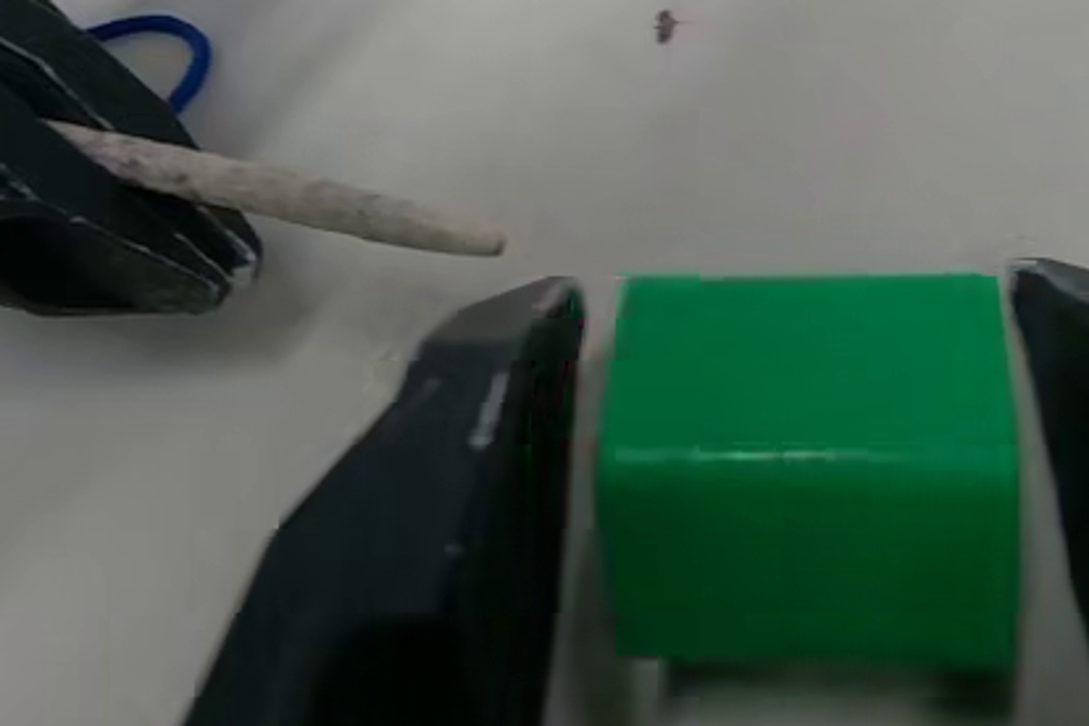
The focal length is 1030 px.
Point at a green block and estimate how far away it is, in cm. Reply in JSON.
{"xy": [808, 477], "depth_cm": 7.2}
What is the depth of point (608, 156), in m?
0.131
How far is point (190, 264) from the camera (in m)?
0.101
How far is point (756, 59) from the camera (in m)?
0.142
